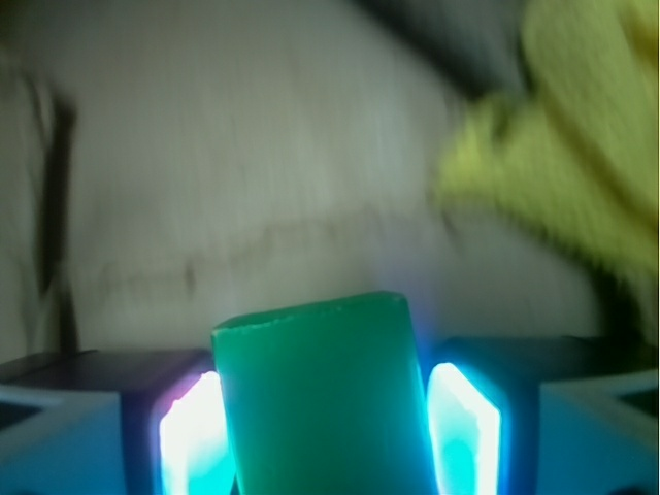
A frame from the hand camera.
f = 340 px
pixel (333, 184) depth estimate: 6.7 cm.
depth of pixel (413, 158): 6.7 cm.
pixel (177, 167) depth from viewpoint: 6.9 cm.
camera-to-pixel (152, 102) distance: 6.9 cm.
